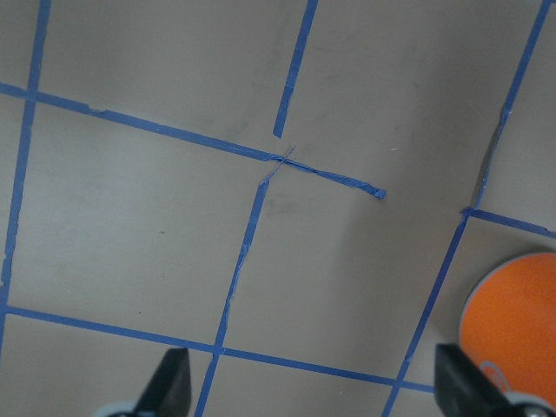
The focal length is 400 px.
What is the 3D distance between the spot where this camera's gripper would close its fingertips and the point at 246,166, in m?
0.297

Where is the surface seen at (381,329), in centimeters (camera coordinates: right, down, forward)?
(12.6, 15.0, 50.0)

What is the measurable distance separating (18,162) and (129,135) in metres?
0.118

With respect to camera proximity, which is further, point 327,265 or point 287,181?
point 327,265

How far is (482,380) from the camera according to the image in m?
0.118

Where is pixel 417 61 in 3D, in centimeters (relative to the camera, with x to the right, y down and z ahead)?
(14.4, -15.4, 42.2)

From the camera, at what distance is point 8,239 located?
0.433 meters

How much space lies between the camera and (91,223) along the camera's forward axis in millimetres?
436

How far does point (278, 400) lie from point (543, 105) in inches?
18.42

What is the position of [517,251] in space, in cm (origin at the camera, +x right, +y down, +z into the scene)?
(28.9, 5.2, 49.0)

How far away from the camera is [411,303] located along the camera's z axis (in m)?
0.495

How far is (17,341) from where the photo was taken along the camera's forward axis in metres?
0.462

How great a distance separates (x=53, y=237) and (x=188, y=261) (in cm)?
14.7

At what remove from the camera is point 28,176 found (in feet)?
1.372

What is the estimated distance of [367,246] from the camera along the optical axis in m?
0.471

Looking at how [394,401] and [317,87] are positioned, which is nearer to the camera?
[317,87]

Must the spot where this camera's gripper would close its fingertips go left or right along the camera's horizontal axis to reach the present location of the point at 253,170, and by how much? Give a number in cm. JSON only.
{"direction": "left", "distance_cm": 4.0}

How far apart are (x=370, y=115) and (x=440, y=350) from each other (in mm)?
330

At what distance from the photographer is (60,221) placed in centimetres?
43.3

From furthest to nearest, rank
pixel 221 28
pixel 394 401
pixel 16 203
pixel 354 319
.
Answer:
1. pixel 394 401
2. pixel 354 319
3. pixel 16 203
4. pixel 221 28

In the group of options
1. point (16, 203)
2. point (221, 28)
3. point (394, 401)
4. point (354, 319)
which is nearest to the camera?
point (221, 28)

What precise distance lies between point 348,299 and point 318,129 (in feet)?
0.676

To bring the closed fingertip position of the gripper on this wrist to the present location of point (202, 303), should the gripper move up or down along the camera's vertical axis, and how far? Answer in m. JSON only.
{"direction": "down", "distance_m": 0.053}

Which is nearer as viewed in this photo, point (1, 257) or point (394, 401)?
point (1, 257)

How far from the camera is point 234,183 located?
43.8 centimetres

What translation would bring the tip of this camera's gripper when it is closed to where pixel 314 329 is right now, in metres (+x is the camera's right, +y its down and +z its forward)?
(0.030, 0.090, 0.332)

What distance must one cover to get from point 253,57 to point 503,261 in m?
0.380
